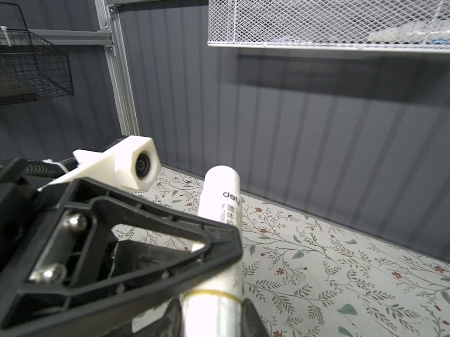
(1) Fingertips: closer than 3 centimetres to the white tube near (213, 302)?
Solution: yes
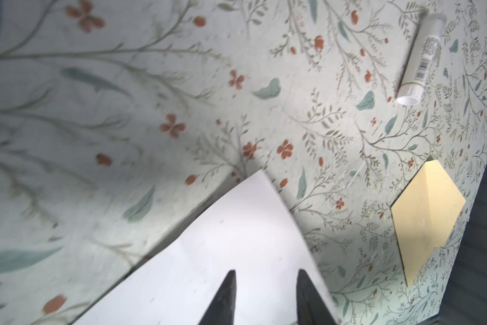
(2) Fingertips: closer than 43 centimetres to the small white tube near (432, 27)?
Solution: yes
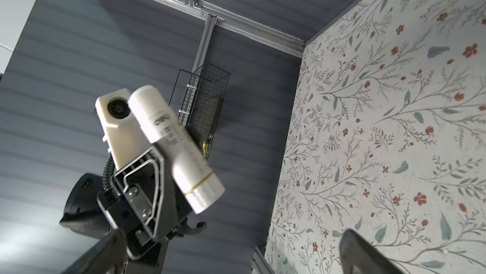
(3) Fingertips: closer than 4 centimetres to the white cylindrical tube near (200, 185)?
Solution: no
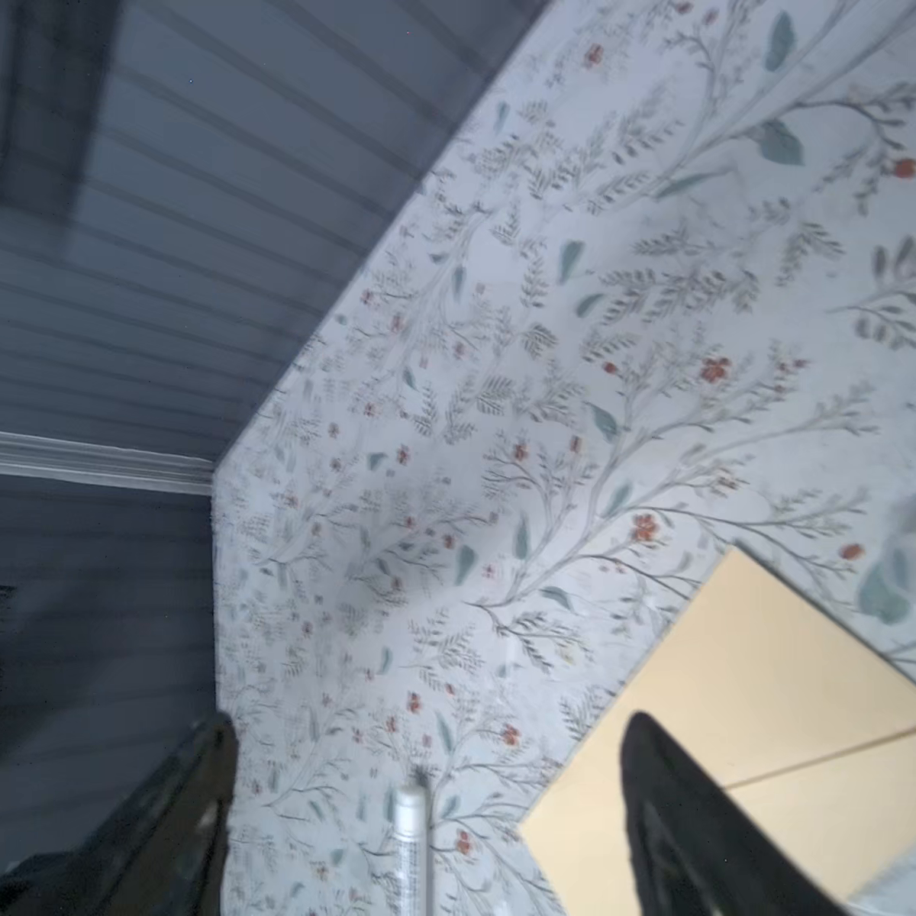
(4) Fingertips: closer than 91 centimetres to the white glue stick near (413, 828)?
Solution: yes
